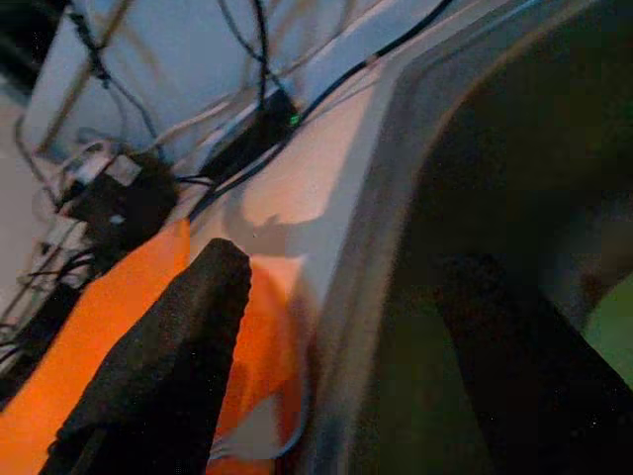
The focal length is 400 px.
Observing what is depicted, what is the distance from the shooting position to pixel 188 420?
0.07m

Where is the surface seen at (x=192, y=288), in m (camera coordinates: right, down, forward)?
(-0.025, 0.012, 0.080)

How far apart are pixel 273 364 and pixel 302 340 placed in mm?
22

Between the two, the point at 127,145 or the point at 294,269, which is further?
the point at 127,145

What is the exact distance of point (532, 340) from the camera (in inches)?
2.77

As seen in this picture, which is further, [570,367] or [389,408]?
[389,408]

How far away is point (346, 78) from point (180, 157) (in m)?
0.28

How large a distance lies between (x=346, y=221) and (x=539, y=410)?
0.613ft

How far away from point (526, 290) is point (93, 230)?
1.949 ft

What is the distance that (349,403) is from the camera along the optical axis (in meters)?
0.16

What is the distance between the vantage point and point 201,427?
0.224ft

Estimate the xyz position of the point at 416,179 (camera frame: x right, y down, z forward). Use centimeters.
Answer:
(5.8, -2.9, 22.7)

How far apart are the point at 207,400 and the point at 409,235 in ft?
0.52

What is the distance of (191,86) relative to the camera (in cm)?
45.3

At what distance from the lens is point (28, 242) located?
0.64 meters

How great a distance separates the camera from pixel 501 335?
74 millimetres

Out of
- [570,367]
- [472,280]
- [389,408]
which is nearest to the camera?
[570,367]

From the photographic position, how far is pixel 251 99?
0.42 metres

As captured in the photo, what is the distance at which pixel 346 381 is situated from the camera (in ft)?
0.54

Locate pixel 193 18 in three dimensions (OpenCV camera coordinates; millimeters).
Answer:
(-116, -204, 384)

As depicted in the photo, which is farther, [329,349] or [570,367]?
[329,349]

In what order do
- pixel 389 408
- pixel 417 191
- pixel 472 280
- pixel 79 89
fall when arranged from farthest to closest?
1. pixel 79 89
2. pixel 417 191
3. pixel 389 408
4. pixel 472 280

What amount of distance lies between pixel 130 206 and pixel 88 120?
163 millimetres
